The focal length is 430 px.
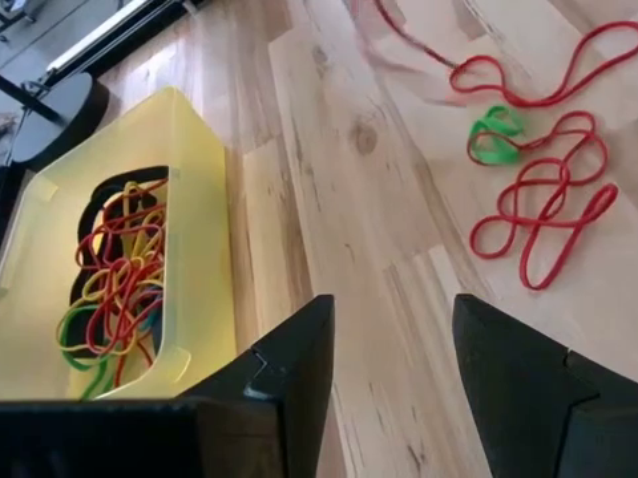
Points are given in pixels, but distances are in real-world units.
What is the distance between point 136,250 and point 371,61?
0.787 ft

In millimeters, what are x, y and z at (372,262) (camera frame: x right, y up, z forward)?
(33, -14, 256)

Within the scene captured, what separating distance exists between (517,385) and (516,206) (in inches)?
6.86

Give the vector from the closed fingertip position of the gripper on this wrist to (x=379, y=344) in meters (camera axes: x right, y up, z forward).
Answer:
(0.011, -0.037, 0.121)

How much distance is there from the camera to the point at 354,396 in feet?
0.730

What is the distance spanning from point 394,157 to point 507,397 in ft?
0.756

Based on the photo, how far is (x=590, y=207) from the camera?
7.89 inches

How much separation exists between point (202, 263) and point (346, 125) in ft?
0.480

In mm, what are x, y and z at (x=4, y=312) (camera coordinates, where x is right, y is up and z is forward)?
(-239, -57, 353)

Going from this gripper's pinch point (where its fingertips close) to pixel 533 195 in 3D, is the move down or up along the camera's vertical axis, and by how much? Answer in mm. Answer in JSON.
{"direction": "up", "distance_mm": 43}

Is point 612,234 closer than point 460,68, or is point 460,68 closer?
point 612,234

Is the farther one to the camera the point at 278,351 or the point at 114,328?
the point at 114,328

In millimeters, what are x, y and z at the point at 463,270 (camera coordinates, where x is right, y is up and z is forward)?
(77, -17, 222)

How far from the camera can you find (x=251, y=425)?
0.048m

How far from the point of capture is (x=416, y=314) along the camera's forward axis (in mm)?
225

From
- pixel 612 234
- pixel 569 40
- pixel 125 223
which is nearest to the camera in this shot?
pixel 612 234

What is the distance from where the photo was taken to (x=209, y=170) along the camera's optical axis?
1.152 feet

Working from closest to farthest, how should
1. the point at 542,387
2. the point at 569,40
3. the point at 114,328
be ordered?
the point at 542,387
the point at 569,40
the point at 114,328

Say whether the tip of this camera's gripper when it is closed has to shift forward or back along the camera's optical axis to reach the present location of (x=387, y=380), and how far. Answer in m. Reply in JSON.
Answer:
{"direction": "forward", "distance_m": 0.109}

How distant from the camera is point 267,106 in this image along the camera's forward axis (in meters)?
0.398

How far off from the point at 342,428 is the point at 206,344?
93 mm

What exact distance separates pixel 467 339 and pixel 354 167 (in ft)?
0.735

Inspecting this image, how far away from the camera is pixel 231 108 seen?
429 mm

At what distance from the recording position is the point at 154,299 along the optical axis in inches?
12.49

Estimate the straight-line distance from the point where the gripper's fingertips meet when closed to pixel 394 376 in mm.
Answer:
120

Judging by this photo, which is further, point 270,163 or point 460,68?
point 270,163

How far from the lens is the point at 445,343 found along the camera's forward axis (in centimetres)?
20.9
